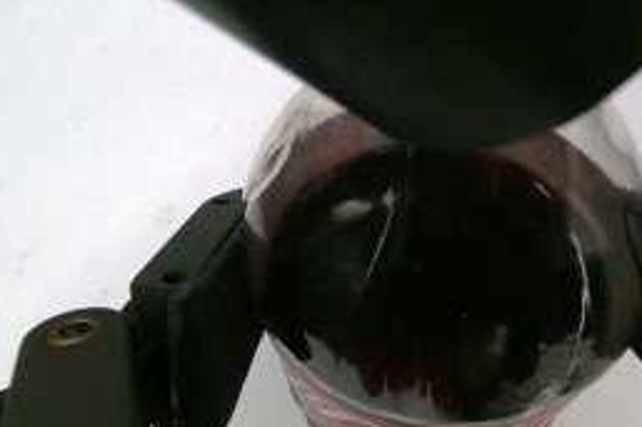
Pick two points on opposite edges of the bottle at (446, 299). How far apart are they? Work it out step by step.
Physical size ~ 5.8 cm
Edge pixels: (253, 289), (639, 309)
Apparent size = sqrt((639 - 253)**2 + (309 - 289)**2) = 387 px
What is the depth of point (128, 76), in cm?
28.4
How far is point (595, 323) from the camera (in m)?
0.073
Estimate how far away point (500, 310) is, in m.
0.070
